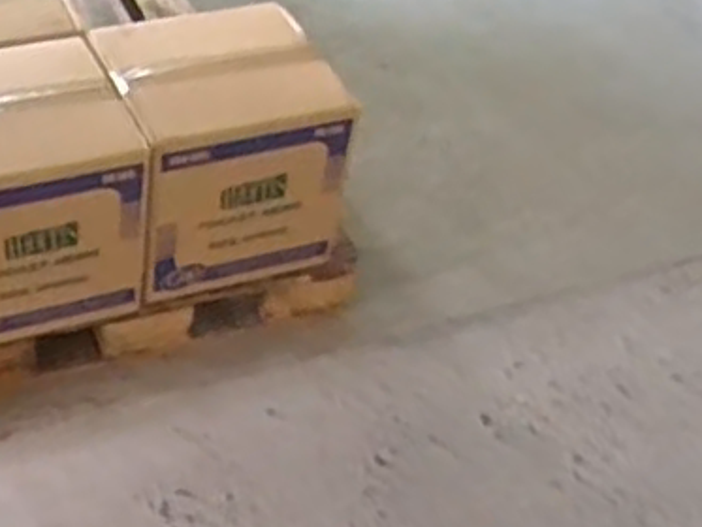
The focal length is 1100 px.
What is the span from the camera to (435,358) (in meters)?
1.764

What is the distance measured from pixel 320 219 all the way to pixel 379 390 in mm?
284

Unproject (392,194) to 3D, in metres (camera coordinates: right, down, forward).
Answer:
(0.069, -0.130, 2.121)

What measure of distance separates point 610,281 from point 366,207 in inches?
17.98

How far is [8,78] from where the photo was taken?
1474mm

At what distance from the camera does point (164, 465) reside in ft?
5.094

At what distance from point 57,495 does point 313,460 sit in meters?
0.375

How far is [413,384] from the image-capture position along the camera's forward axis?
1.721 m

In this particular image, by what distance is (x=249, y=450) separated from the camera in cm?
160.7

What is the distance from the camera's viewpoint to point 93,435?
157.6cm

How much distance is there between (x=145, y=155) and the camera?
4.541ft

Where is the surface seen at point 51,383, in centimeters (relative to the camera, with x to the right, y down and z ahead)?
(-45.9, 18.4, 163.8)

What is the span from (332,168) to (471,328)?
41.4 cm

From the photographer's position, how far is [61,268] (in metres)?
1.442

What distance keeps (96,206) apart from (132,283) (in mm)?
168

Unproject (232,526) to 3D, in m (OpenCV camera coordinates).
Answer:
(-0.165, 0.358, 1.500)

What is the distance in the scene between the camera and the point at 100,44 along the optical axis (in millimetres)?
1522
